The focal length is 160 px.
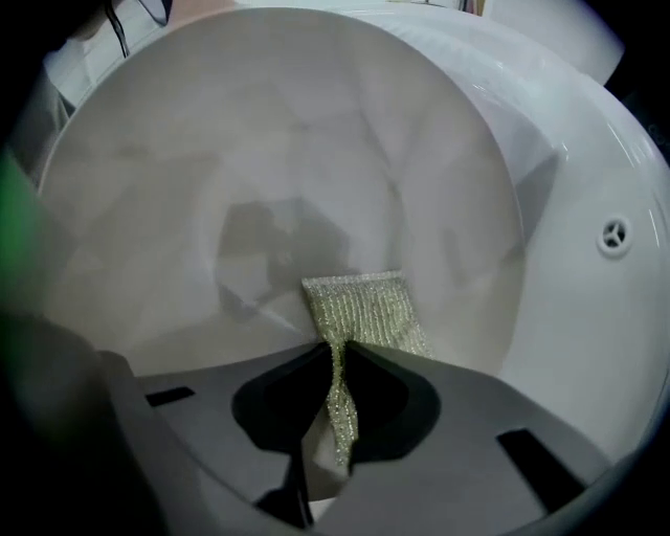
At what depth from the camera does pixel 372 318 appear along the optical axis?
121 mm

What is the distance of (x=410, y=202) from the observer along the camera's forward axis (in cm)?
13.3

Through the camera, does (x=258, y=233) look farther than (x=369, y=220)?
No

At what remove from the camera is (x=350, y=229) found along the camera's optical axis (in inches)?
4.90

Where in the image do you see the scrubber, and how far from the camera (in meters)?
(366, 305), 0.123 meters

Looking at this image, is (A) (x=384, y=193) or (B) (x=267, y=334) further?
(A) (x=384, y=193)

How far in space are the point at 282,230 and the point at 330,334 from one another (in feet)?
0.273

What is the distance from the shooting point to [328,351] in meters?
0.098

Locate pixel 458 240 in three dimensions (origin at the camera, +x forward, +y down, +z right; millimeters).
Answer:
(130, -25, 115)

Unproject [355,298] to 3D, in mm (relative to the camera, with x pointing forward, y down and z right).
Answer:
(123, 26, 14)

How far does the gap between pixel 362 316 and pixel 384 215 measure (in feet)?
0.285

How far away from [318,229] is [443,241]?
0.374 ft

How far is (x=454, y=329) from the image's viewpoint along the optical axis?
0.404 ft

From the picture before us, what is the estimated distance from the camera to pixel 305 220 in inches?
4.56

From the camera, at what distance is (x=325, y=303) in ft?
0.390

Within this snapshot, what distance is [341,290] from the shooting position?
12.3 centimetres

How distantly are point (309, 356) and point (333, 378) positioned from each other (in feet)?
0.123

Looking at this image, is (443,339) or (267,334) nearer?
(267,334)
